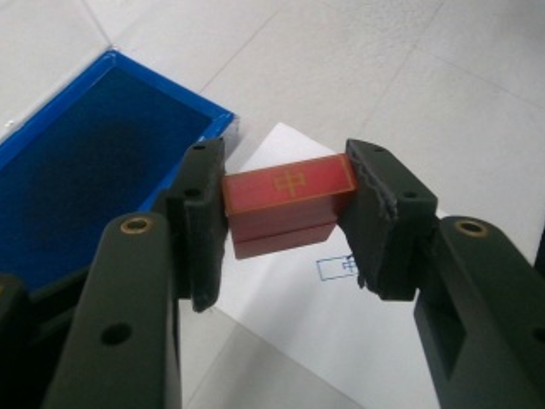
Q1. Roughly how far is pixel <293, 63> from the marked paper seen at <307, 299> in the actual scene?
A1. 5.8 inches

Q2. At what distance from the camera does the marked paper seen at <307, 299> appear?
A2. 6.7 inches

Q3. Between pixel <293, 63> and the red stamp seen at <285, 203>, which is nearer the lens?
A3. the red stamp seen at <285, 203>

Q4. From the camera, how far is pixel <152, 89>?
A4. 7.7 inches

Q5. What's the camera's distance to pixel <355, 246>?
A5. 4.0 inches

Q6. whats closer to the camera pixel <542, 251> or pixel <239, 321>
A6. pixel <239, 321>

